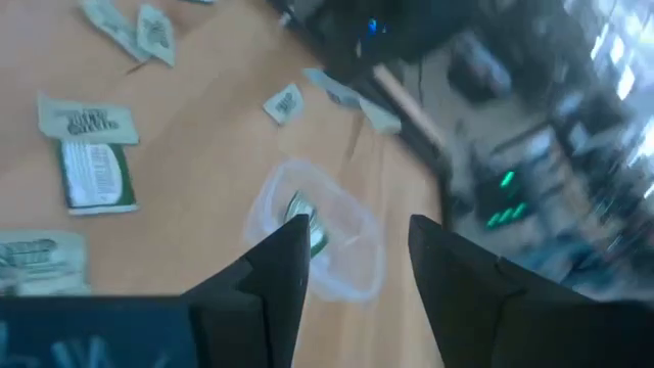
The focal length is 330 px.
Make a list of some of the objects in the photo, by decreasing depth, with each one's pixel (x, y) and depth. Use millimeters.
green and white packet: [283, 107], 409 mm
clear plastic container: [352, 265], 375 mm
green and white packet: [299, 204], 353 mm
green and white packet: [154, 30], 316 mm
green and white packet: [102, 14], 283 mm
green and white packet: [96, 177], 225 mm
green and white packet: [60, 120], 225 mm
green and white packet: [32, 262], 182 mm

